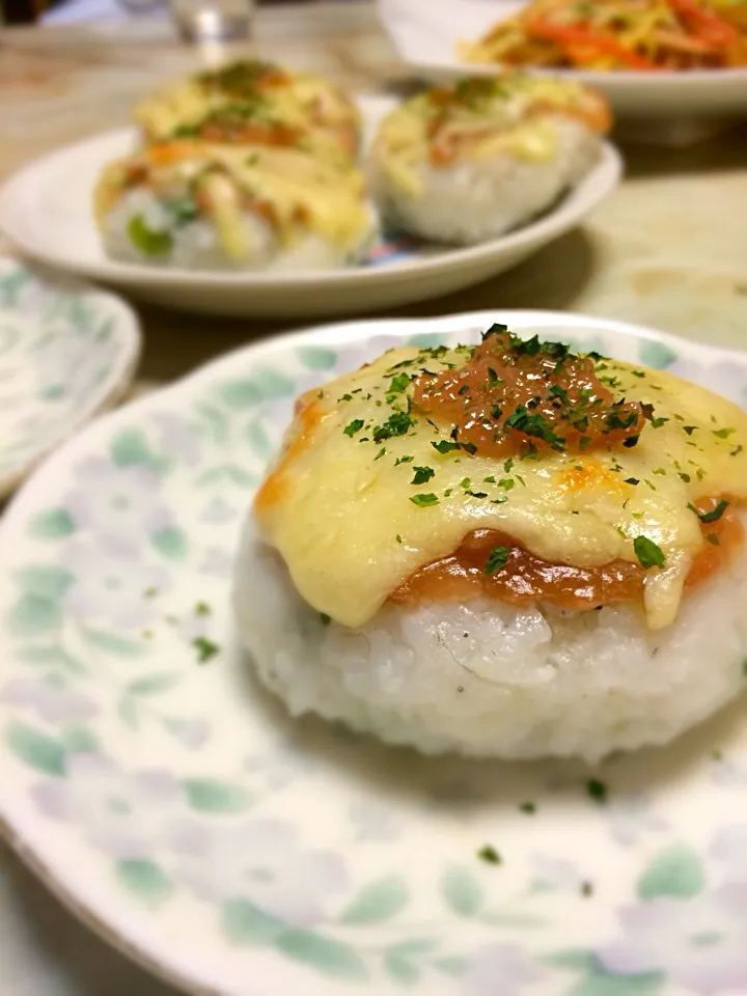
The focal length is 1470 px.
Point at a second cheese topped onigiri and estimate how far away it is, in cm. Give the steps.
Location: (483, 155)
Endpoints: (374, 190), (608, 113)
Apparent size = √((608 − 374)² + (190 − 113)²) = 246 px
Real size ≈ 7.3 cm
Depth = focal length × real size ÷ apparent size = 1470 × 7.3 ÷ 246 = 43.6 cm
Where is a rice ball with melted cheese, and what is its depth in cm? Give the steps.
Location: (234, 209)
Endpoints: (95, 200), (376, 217)
Apparent size = √((376 − 95)² + (217 − 200)²) = 282 px
Real size ≈ 7.8 cm
Depth = focal length × real size ÷ apparent size = 1470 × 7.8 ÷ 282 = 40.7 cm
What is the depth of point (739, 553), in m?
0.270
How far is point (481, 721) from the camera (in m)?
0.266
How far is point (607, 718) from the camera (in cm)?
26.7
